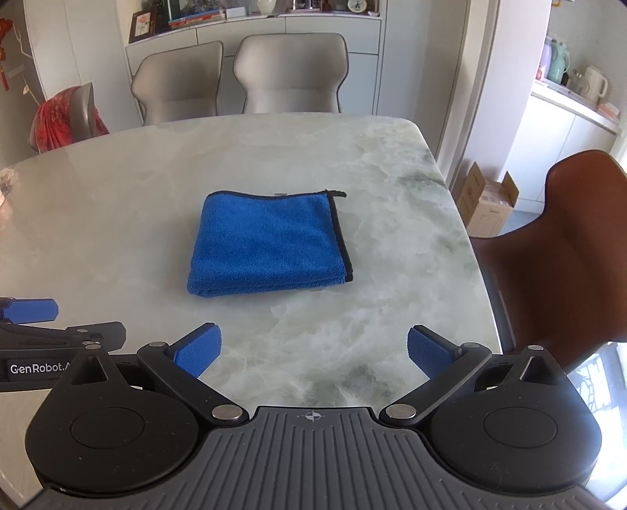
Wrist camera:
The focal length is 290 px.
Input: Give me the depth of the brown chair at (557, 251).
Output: ~0.540 meters.
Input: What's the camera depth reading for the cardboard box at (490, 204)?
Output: ~1.122 meters.
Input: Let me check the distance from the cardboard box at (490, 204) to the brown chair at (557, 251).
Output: ~0.651 meters.
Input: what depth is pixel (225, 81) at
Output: ~1.058 meters.
